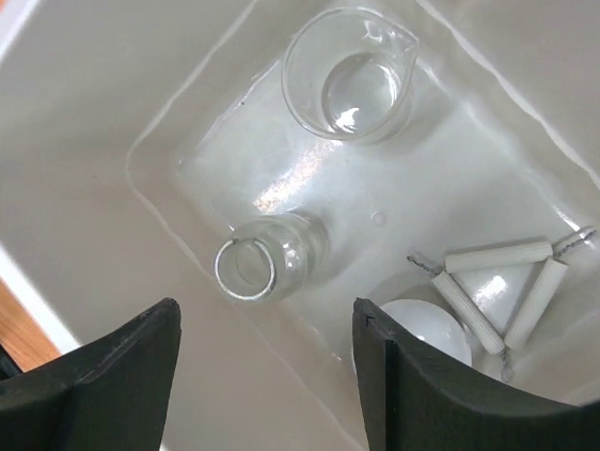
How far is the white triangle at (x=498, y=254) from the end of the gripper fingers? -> 17 cm
